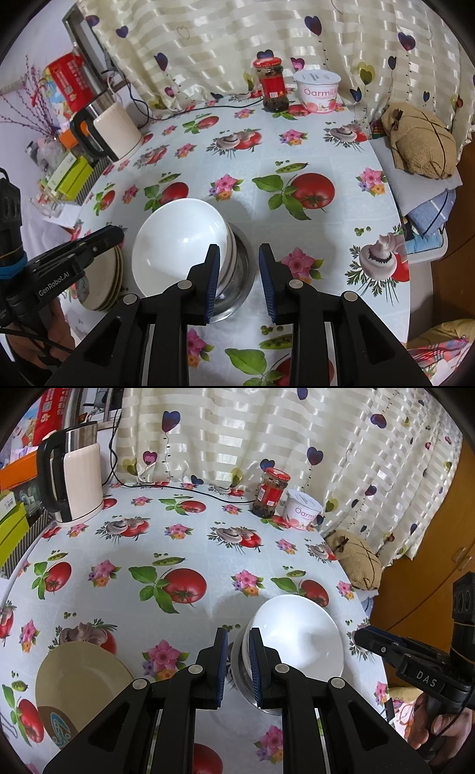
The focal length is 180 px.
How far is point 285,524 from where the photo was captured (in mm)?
489

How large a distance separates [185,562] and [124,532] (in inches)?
6.15

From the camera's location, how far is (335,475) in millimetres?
418

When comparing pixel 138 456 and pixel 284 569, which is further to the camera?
pixel 138 456

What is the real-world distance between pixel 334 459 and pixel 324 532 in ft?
1.114

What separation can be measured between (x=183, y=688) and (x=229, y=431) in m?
0.565

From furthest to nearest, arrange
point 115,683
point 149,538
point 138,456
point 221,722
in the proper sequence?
point 138,456, point 149,538, point 221,722, point 115,683

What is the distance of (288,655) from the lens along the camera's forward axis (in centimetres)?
19.4

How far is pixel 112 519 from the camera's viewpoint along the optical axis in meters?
0.321

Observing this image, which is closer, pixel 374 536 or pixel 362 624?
pixel 362 624

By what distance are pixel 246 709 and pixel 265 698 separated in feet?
0.525

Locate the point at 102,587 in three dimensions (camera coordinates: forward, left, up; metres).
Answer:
(0.226, 0.204, 0.000)

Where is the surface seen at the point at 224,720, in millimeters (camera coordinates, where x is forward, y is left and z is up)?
(171, 13, -154)

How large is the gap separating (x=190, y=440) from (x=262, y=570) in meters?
0.393

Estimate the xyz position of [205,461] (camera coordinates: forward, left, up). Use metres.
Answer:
(0.430, 0.087, 0.362)

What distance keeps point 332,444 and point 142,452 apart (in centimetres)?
56.9

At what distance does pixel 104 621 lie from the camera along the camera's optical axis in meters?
0.198

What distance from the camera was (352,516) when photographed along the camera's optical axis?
65.6cm

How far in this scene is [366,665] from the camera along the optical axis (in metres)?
0.264

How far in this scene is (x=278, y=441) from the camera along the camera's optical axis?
38.6 centimetres

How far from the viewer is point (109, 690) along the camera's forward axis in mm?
135

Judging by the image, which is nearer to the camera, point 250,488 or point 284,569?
point 284,569

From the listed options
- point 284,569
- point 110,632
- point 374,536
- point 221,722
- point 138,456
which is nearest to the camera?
point 221,722
